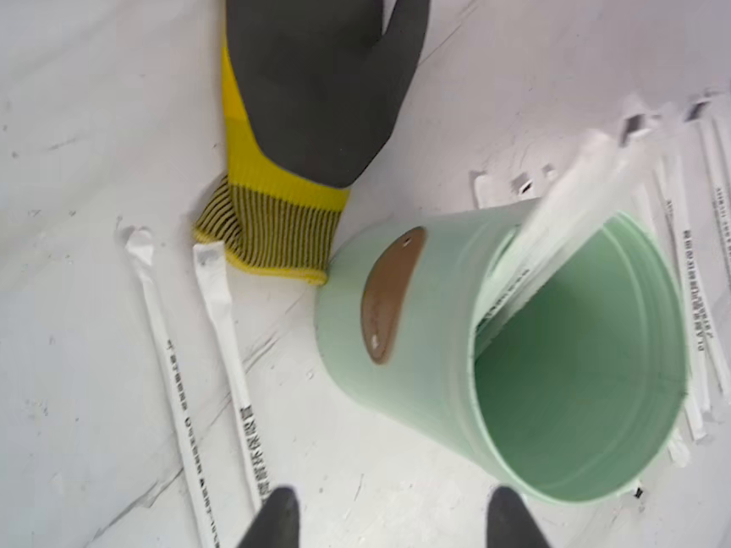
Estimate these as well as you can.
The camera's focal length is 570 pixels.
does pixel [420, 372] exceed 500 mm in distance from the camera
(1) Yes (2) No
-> (2)
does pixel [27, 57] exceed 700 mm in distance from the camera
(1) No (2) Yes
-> (1)
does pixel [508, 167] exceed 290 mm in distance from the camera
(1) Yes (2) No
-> (1)
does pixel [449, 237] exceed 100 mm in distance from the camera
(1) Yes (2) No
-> (1)
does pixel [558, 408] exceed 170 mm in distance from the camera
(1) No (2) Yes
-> (2)
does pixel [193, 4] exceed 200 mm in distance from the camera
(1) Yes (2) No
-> (1)
